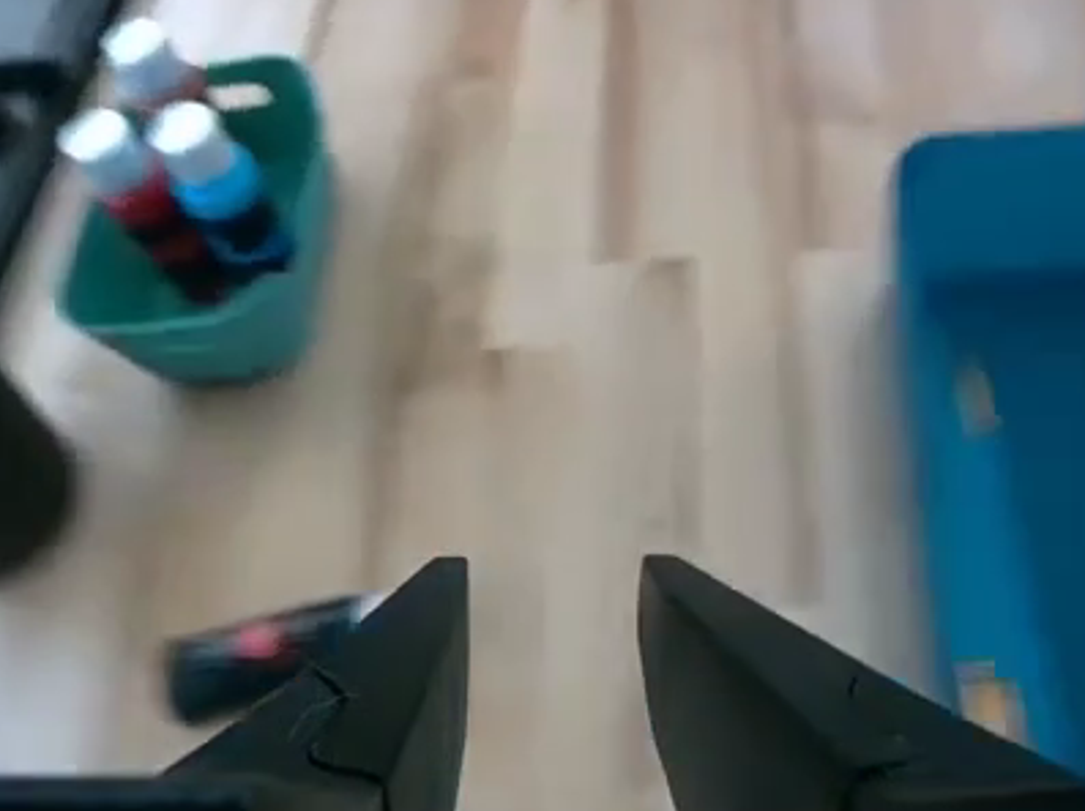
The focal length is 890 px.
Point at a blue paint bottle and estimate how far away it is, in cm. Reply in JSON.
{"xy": [211, 167], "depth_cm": 35.3}
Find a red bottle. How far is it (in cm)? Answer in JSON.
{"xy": [102, 143], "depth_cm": 35.4}
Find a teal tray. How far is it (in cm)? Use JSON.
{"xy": [230, 342], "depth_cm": 37.6}
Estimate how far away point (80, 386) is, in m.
0.43
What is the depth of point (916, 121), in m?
0.40
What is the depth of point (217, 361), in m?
0.39
